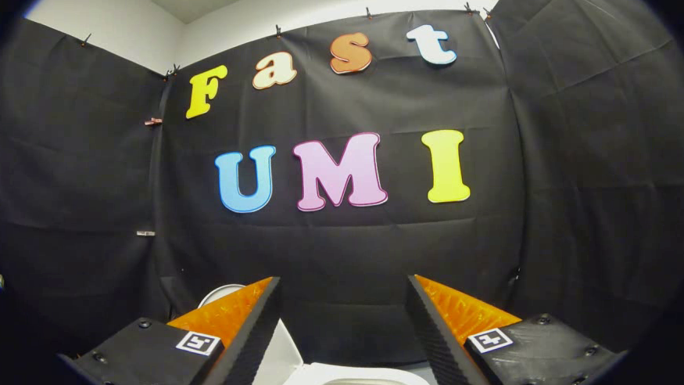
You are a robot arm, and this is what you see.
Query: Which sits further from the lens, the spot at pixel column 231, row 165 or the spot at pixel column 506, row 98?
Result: spot at pixel column 231, row 165
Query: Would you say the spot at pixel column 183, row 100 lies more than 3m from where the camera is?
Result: No.
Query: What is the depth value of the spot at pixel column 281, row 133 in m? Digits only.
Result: 1.042
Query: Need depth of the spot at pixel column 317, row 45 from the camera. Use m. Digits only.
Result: 1.020
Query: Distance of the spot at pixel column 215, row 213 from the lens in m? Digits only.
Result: 1.106
